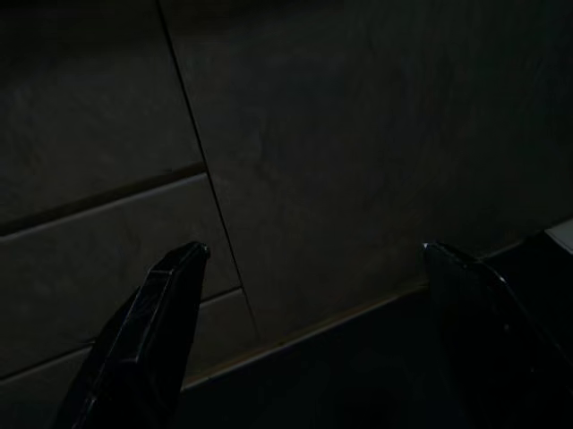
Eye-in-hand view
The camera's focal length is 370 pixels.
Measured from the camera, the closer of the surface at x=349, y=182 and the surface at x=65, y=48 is the surface at x=65, y=48.
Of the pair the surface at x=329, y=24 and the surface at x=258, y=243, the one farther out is the surface at x=258, y=243.
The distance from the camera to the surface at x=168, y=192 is 43.6 centimetres.
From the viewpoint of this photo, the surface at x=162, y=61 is 33.8 centimetres away.
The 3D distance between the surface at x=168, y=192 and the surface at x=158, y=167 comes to 3.9 centimetres.
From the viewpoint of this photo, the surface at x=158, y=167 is 40.9 centimetres away.
